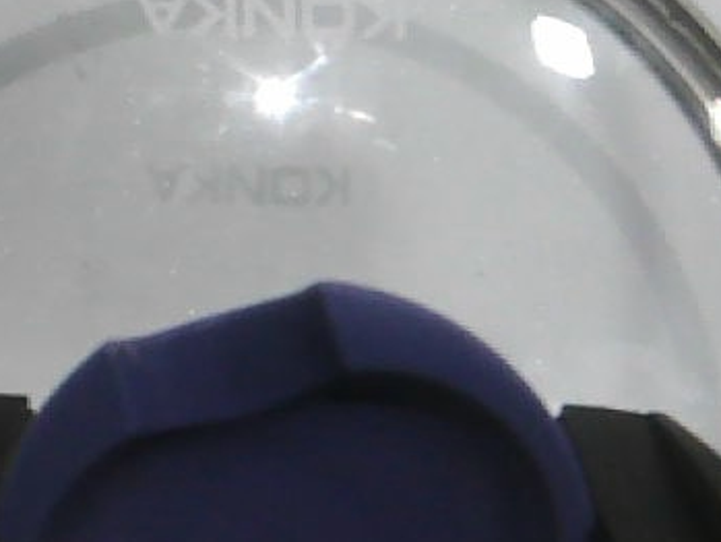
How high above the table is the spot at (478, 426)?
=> 9.0 cm.
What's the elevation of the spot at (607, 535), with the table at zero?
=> 8.7 cm.
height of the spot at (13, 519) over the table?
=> 8.8 cm.
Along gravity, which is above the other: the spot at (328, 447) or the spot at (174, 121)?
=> The spot at (328, 447).
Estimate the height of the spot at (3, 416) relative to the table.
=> 7.0 cm.
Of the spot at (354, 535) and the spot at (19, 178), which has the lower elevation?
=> The spot at (19, 178).
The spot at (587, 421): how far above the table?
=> 7.2 cm.
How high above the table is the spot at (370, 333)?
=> 8.9 cm.
